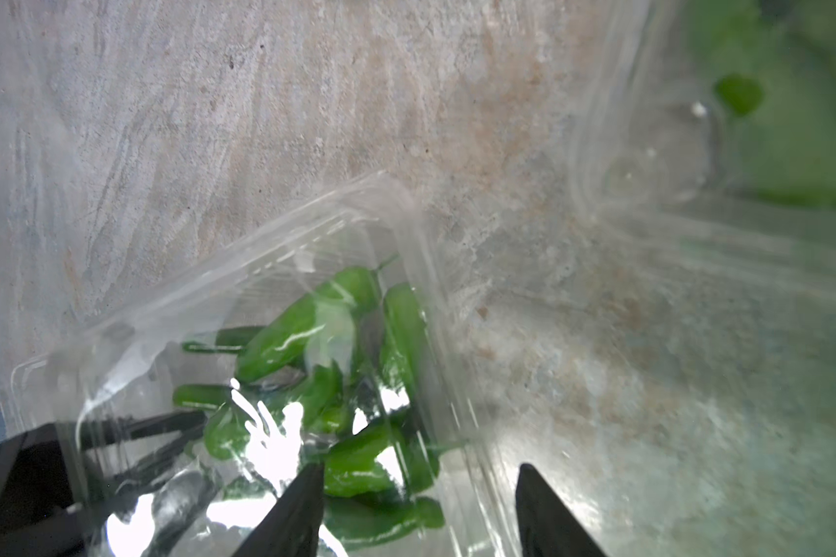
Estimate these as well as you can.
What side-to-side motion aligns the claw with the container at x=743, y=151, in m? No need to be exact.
0.10 to the right
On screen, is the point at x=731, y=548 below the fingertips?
Yes.
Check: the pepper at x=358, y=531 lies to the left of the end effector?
Yes.
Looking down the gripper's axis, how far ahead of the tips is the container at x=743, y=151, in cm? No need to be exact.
5
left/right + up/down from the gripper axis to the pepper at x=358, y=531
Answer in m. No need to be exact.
0.03 to the left, 0.06 down
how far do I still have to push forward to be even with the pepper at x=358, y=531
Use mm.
20
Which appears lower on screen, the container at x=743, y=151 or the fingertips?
The fingertips.
